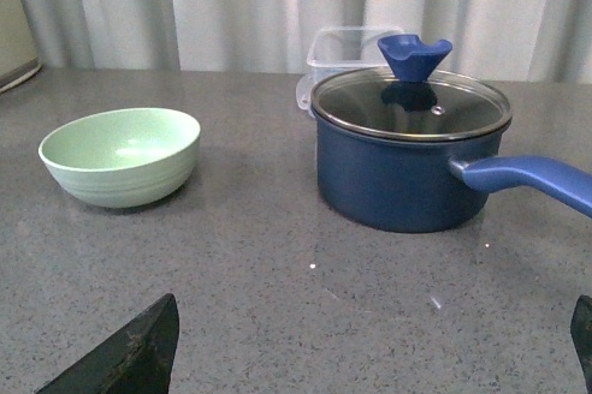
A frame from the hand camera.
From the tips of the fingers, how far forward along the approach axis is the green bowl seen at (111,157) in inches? 13.7
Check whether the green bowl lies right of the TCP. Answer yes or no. No.
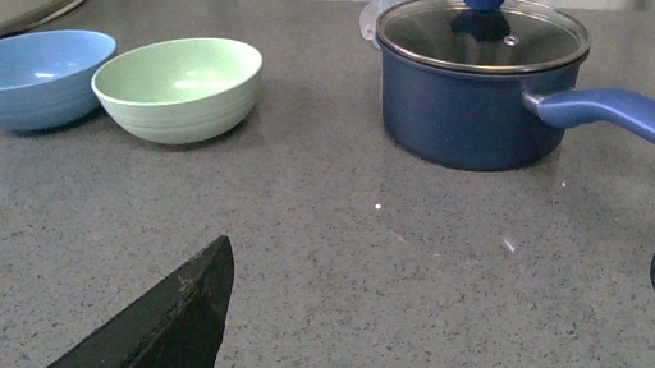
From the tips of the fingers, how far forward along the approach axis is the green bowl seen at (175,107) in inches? 10.0
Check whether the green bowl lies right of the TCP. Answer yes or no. No.
